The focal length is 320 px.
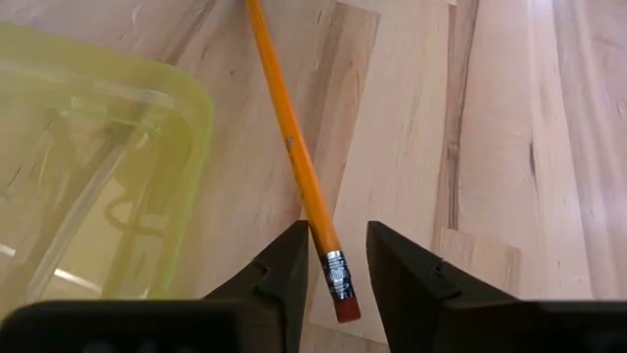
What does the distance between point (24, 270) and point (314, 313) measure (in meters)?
0.103

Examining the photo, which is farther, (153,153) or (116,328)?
(153,153)

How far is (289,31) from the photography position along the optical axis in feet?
0.579

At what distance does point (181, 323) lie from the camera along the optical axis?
0.117 ft

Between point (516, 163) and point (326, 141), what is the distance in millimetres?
96

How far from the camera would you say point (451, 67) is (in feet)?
0.595

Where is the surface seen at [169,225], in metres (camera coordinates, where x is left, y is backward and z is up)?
(0.054, -0.123, -0.018)

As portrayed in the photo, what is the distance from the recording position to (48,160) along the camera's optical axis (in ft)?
0.417

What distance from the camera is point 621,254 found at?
0.469 ft

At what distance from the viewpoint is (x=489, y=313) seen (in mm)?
46

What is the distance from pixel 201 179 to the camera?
132mm

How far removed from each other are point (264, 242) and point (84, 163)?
0.262ft

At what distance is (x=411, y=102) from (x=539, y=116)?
0.074m

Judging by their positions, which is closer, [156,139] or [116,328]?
[116,328]

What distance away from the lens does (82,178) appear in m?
0.126

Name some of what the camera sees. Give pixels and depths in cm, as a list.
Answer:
- lid (88, 176): 12.6 cm

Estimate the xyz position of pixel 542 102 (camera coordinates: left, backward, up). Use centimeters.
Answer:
(-13.2, -17.9, 4.3)

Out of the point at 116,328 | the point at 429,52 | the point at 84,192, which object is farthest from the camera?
the point at 429,52
